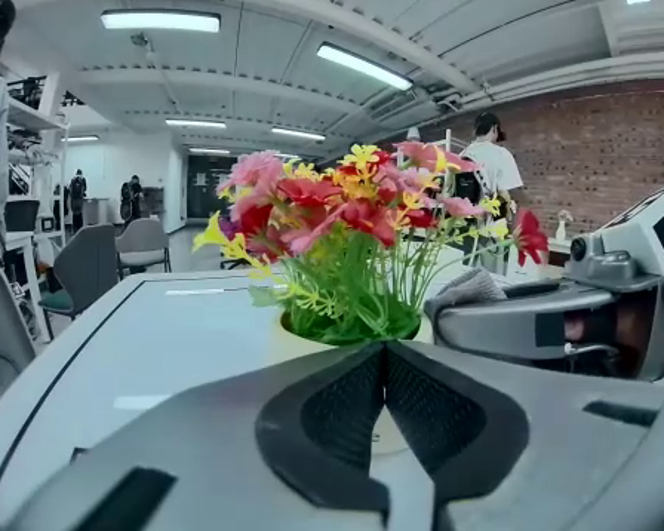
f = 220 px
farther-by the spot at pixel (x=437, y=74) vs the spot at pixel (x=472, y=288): 1.92 m.
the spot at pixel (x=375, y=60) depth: 2.23 m.
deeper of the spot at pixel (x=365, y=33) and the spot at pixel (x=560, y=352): The spot at pixel (x=365, y=33).
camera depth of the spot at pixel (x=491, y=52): 1.49 m.
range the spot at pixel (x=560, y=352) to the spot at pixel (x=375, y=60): 3.55 m.
